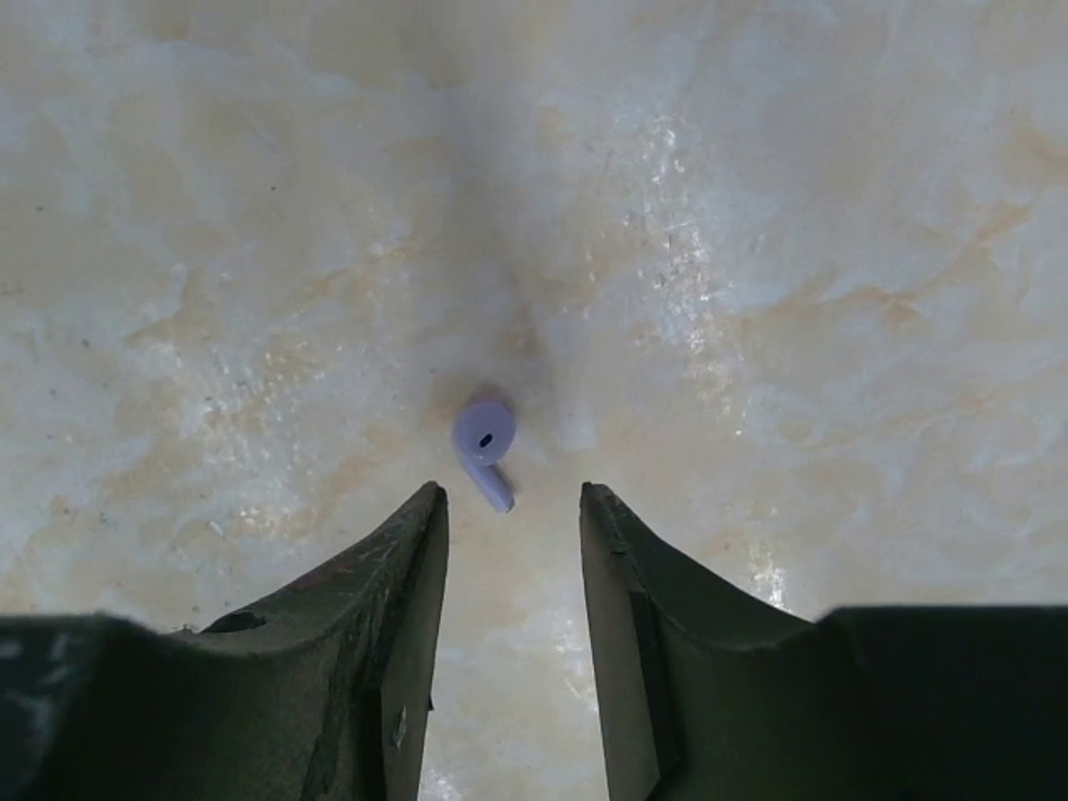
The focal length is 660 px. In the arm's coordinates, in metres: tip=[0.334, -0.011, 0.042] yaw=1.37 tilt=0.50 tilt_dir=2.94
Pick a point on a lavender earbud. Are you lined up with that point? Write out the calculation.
Lavender earbud: pixel (484, 429)
Spot straight below the gripper: (518, 444)
Offset right in the image ≈ -0.008 m
Offset up in the image ≈ 0.006 m
Image right, in the arm's axes = (cos(yaw), sin(yaw)) = (cos(1.37), sin(1.37)) = (0.199, 0.980)
Image up, in the arm's axes = (-sin(yaw), cos(yaw)) = (-0.980, 0.199)
Move = offset right × image right + offset up × image up = -0.008 × (0.199, 0.980) + 0.006 × (-0.980, 0.199) = (-0.007, -0.007) m
New position = tip + move = (0.334, -0.011) + (-0.007, -0.007) = (0.327, -0.018) m
Distance to move = √((-0.007)² + (-0.007)²) = 0.010 m
Lined up (within 0.02 m)? 0.010 < 0.02, so yes
